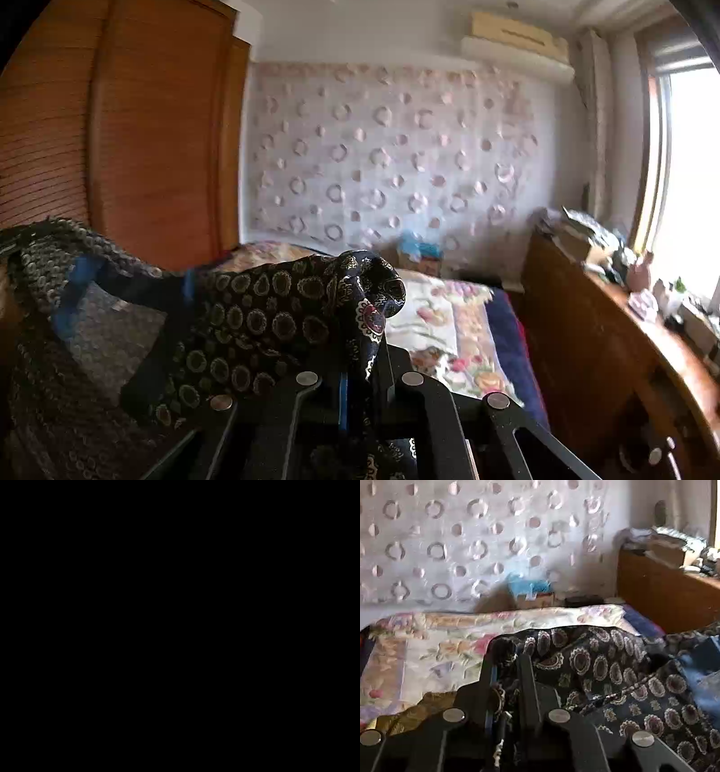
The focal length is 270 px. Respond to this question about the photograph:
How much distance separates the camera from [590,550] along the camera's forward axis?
2.250 m

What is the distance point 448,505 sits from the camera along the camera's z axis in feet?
5.764

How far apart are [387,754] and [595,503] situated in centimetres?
234.5

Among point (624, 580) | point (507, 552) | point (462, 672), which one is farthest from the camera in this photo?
point (624, 580)

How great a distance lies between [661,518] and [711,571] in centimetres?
76.1

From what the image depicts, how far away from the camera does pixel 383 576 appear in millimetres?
1814

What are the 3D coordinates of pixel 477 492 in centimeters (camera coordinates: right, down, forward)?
(-44.7, -97.5, 178.1)

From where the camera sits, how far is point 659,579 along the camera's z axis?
6.366 ft

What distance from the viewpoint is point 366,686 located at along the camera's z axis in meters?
0.760

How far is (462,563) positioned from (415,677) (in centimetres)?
128.3

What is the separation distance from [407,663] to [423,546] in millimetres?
1195

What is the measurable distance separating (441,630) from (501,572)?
0.969 metres

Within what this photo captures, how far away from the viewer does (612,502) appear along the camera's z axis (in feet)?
6.992

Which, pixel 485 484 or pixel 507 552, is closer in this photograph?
pixel 485 484

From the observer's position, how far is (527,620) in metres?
1.449

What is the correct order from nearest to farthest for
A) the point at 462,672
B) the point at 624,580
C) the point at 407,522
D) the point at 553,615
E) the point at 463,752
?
the point at 463,752, the point at 462,672, the point at 553,615, the point at 407,522, the point at 624,580

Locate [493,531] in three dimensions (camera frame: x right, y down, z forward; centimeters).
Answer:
(-34.3, -71.3, 194.7)

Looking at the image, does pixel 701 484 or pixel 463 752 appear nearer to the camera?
pixel 463 752

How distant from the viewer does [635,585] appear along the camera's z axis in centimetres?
223.5

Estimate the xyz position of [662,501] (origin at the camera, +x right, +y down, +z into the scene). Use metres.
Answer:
(1.143, -1.083, 2.098)

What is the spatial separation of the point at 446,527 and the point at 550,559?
873mm

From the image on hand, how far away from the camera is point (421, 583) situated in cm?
193.0

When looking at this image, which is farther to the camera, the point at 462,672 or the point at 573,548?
the point at 573,548
